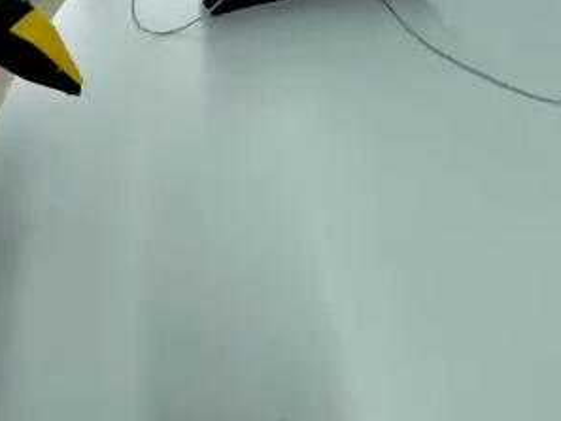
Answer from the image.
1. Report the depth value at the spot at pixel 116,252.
The spot at pixel 116,252 sits about 20.1 centimeters away.
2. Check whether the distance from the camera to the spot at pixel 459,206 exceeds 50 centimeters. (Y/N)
N
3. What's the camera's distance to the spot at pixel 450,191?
It's about 21.1 centimeters away.
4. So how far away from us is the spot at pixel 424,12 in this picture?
Close to 34.4 centimeters.
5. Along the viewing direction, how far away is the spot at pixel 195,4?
Close to 37.7 centimeters.
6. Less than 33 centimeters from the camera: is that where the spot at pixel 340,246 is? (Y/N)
Y
